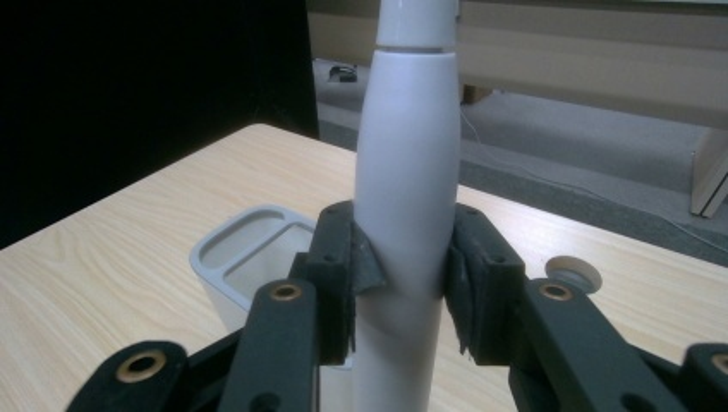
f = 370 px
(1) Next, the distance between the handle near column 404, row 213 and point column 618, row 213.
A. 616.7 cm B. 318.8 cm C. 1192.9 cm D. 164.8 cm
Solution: D
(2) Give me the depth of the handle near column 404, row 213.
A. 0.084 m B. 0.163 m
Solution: A
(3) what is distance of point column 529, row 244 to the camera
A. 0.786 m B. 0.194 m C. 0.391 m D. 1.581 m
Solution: C
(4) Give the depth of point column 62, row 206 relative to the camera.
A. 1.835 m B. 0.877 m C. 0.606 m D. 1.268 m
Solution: B
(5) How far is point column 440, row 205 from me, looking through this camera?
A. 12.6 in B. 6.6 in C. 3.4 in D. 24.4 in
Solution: C
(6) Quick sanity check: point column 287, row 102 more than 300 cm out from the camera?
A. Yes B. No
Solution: B
